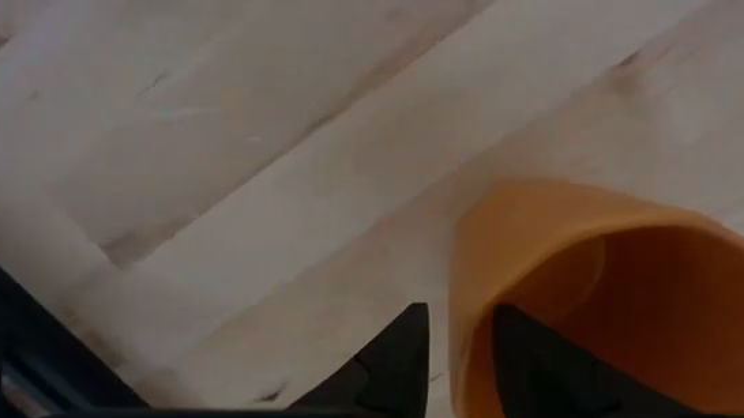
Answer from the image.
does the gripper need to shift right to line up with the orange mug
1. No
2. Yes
2
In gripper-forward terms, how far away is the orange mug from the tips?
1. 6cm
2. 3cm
1
